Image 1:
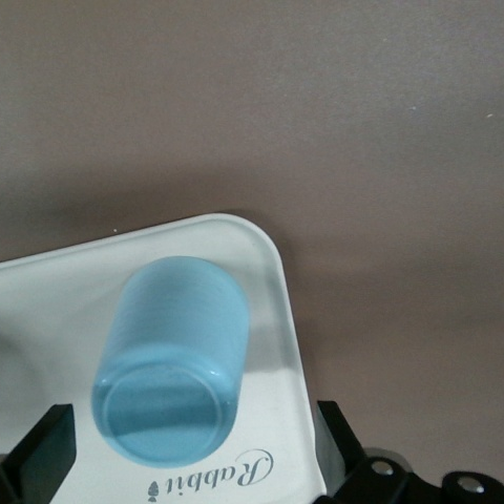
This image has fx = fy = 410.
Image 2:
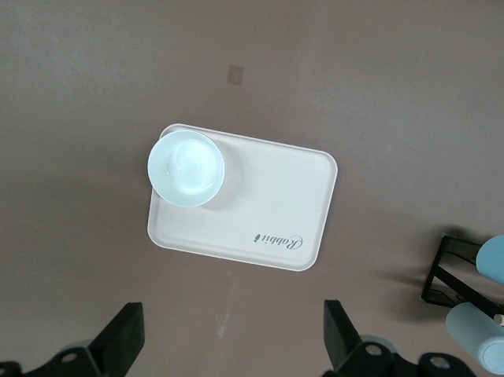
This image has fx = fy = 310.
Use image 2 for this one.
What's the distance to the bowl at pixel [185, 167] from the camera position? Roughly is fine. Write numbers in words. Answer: Fifty-one centimetres
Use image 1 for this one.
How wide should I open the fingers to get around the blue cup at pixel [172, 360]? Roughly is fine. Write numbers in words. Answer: Five centimetres
